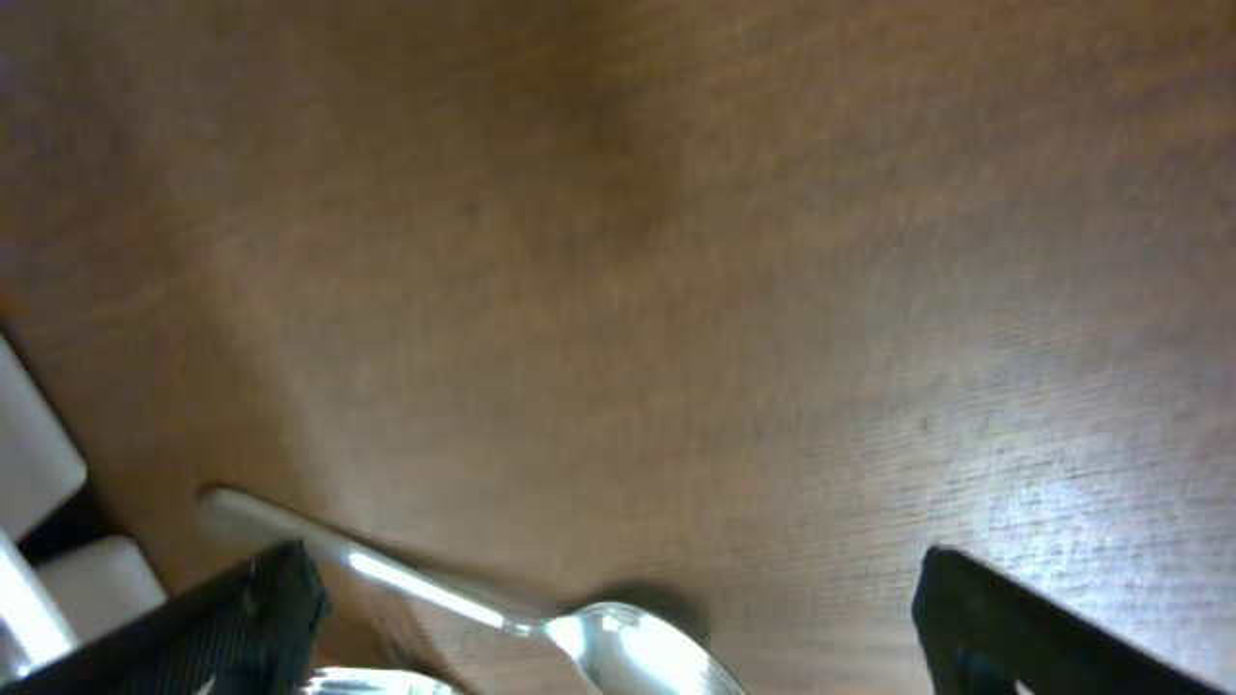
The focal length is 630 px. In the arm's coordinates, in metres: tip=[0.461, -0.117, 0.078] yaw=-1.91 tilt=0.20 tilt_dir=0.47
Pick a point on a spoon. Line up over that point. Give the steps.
Spoon: pixel (632, 655)
Going straight down, the gripper lands at: (656, 384)
Gap right in the picture ≈ -0.006 m
Gap up in the picture ≈ -0.095 m
Picture right, in the arm's axes = (cos(yaw), sin(yaw)) = (cos(-1.91), sin(-1.91)) = (-0.333, -0.943)
Picture up, in the arm's axes = (-sin(yaw), cos(yaw)) = (0.943, -0.333)
Move = gap right × picture right + gap up × picture up = -0.006 × (-0.333, -0.943) + (-0.095) × (0.943, -0.333) = (-0.088, 0.037) m
Target = tip + move = (0.461, -0.117) + (-0.088, 0.037) = (0.373, -0.080) m
Distance to move = √((-0.088)² + 0.037²) = 0.095 m
Lined up already (within 0.02 m)? 0.095 ≥ 0.02, so no
